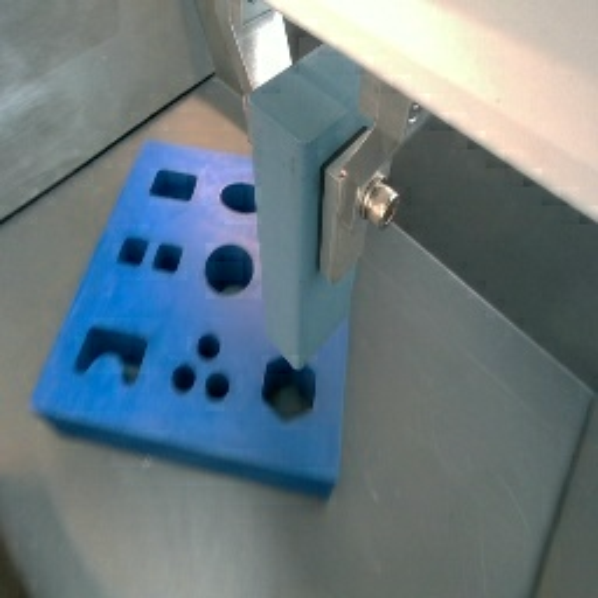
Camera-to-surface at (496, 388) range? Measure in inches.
13.4
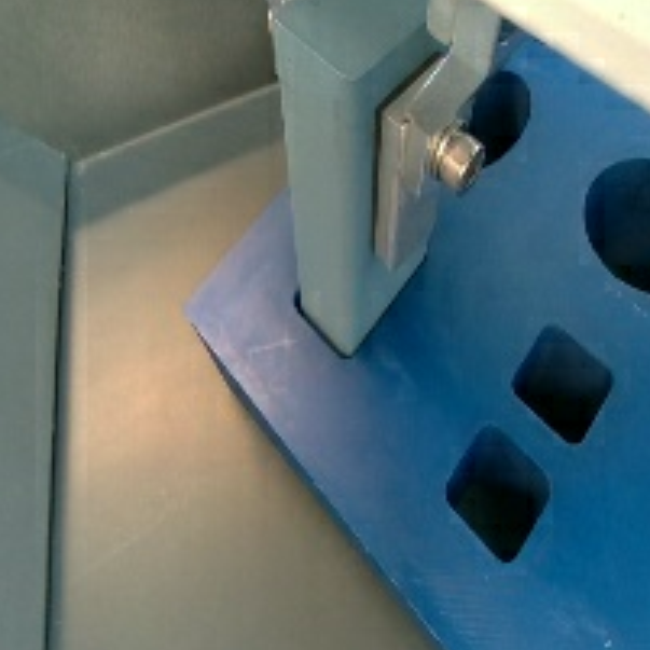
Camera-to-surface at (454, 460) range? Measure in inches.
6.0
